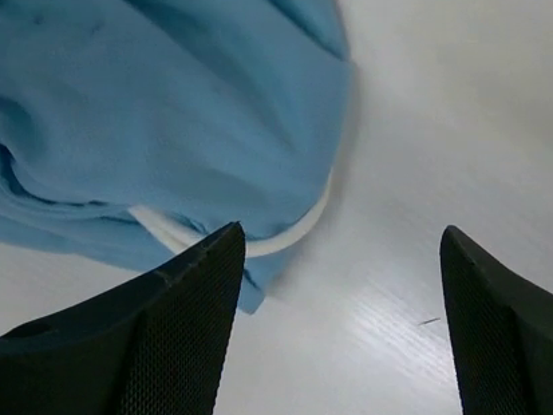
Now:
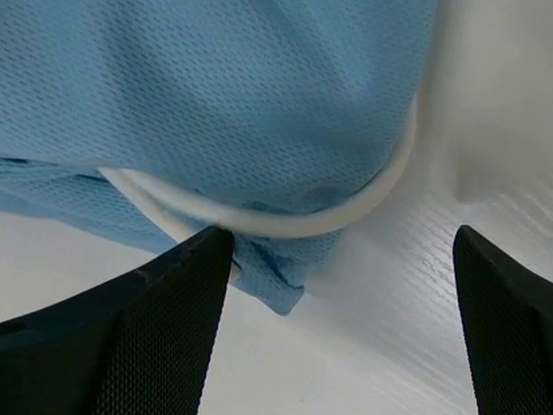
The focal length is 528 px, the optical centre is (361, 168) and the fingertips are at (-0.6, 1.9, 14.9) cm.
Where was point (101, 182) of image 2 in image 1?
[130, 220]
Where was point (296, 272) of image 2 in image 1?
[260, 280]
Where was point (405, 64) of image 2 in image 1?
[330, 141]
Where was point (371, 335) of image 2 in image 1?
[313, 329]
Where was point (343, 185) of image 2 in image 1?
[287, 218]
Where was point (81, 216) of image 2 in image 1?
[108, 245]
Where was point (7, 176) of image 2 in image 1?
[68, 214]
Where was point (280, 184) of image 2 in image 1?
[249, 218]
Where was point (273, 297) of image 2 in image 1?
[245, 299]
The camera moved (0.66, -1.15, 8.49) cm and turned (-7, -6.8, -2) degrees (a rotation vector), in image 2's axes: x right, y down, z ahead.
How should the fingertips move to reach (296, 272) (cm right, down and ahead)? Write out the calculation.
Same point in image 1: (260, 280)
Lens distortion: small
With the camera's turn undone = (260, 280) rotated by (7, 6.8, 2) degrees = (322, 210)
Shift in y = 210 - 272 = -62 px
Pixels from centre = 210 - 168 = 42 px
Depth = (focal length × move down - pixels from centre × move ahead) / shift = (528 × (-1.15) - 42 × 8.49) / (-62) = (-607.2 - 356.58) / (-62) = -963.78 / (-62) = 15.5 cm
Right of the camera = (x - centre x) × depth / focal length = (296 - 361) × 15.5 / 528 = -1.9 cm
Down from the camera = (y - centre y) × depth / focal length = (272 - 168) × 15.5 / 528 = 3.1 cm
From the fingertips = (right, down, depth) - fingertips = (-1.9, 3.1, 15.5) - (-0.6, 1.9, 14.9) = (-1.3, 1.2, 0.6) cm
Between the fingers? maybe
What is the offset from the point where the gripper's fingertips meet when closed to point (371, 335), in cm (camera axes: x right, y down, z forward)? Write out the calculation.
Same point in image 1: (313, 329)
Lens distortion: small
With the camera's turn undone = (313, 329) rotated by (7, 6.8, 2) degrees = (372, 260)
Shift in y = 260 - 335 = -75 px
Pixels from centre = 260 - 168 = 92 px
Depth = (focal length × move down - pixels from centre × move ahead) / shift = (528 × (-1.15) - 92 × 8.49) / (-75) = (-607.2 - 781.08) / (-75) = -1388.28 / (-75) = 18.5 cm
Right of the camera = (x - centre x) × depth / focal length = (371 - 361) × 18.5 / 528 = 0.4 cm
Down from the camera = (y - centre y) × depth / focal length = (335 - 168) × 18.5 / 528 = 5.9 cm
From the fingertips = (right, down, depth) - fingertips = (0.4, 5.9, 18.5) - (-0.6, 1.9, 14.9) = (1.0, 4.0, 3.6) cm
Between the fingers? no
